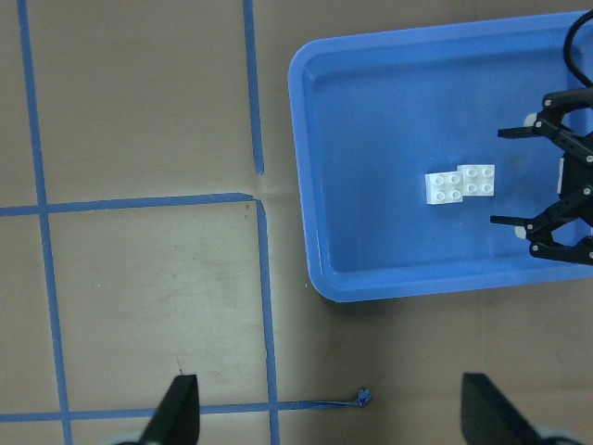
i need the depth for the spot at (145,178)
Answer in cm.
47.0 cm or so.
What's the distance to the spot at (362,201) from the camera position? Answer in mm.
That's 467 mm.
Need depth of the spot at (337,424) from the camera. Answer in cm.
It's 49.0 cm away.
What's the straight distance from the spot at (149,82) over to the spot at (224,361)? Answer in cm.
Around 31.7 cm, point to point.
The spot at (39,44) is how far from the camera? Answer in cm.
The spot at (39,44) sits about 45.9 cm away.
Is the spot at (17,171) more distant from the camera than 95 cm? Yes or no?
No.
